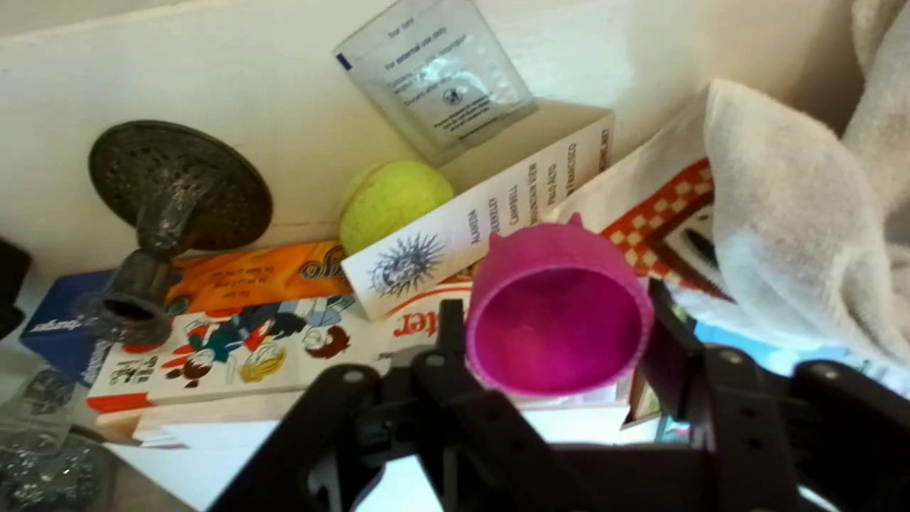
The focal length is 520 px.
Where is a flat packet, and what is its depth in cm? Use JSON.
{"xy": [437, 79], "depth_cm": 23.9}
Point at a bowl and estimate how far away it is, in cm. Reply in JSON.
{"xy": [554, 342], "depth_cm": 18.0}
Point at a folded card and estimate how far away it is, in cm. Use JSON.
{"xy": [490, 206], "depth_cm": 25.2}
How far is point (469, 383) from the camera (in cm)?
11.2
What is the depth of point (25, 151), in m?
0.271
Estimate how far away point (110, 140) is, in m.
0.262
